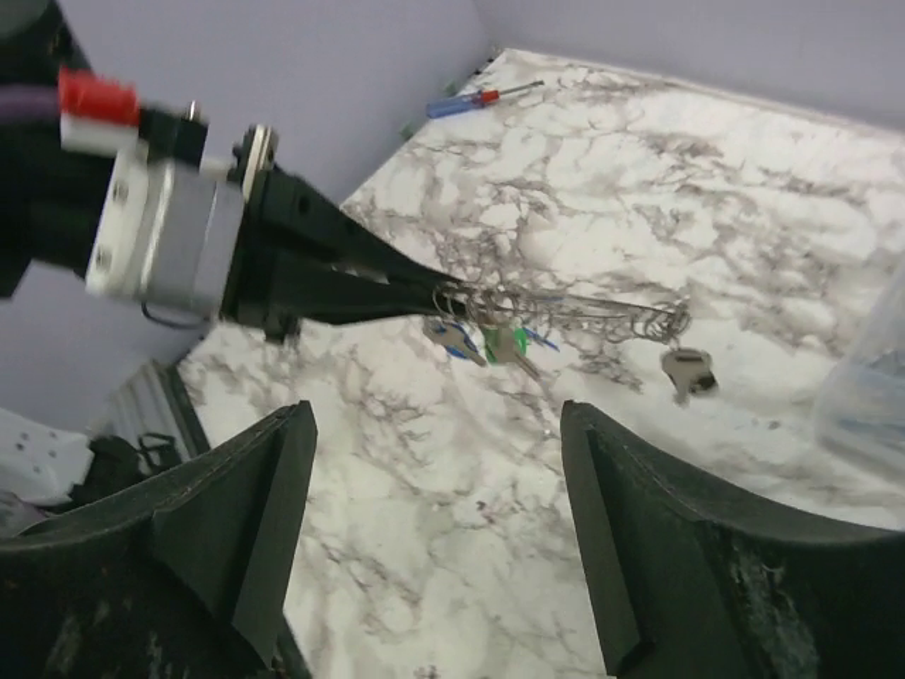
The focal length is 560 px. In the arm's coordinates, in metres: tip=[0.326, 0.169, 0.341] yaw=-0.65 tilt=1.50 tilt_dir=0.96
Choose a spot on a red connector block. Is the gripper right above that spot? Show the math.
Red connector block: pixel (98, 96)
Going straight down, the gripper lands at: (650, 613)
Gap right in the picture ≈ -0.061 m
Gap up in the picture ≈ 0.072 m
Picture right, in the arm's axes = (cos(yaw), sin(yaw)) = (cos(-0.65), sin(-0.65)) = (0.796, -0.605)
Picture up, in the arm's axes = (-sin(yaw), cos(yaw)) = (0.605, 0.796)
Move = gap right × picture right + gap up × picture up = -0.061 × (0.796, -0.605) + 0.072 × (0.605, 0.796) = (-0.005, 0.094) m
Goal = tip + move = (0.326, 0.169) + (-0.005, 0.094) = (0.321, 0.263) m
Distance to move = √((-0.005)² + 0.094²) = 0.094 m
Lined up (within 0.02 m)? 0.094 ≥ 0.02, so no
